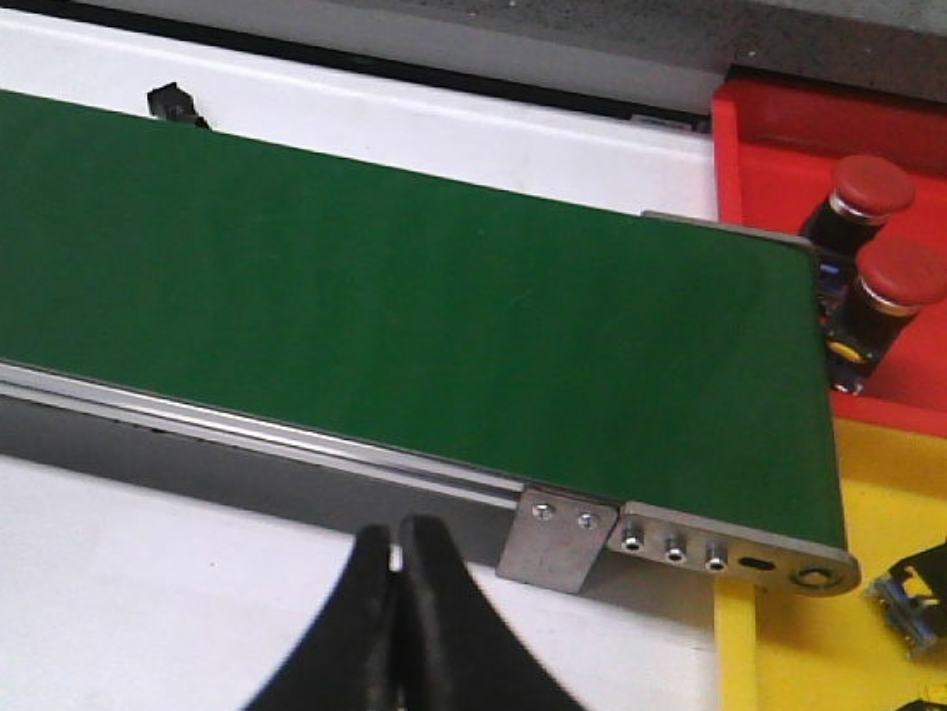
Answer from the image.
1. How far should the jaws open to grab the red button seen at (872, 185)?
Around 0.034 m
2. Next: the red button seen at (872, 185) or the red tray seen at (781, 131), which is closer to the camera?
The red button
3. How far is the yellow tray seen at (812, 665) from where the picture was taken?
Around 0.326 m
